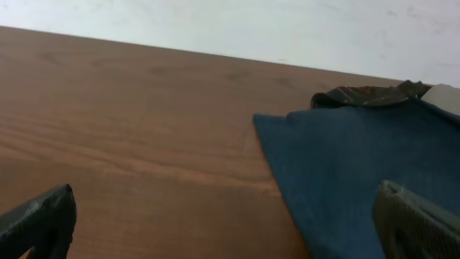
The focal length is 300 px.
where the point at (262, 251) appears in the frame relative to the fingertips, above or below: below
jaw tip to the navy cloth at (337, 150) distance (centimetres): 31.9
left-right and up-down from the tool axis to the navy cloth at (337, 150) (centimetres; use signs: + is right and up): (14.3, -14.5)
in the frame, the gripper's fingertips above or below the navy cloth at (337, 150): below
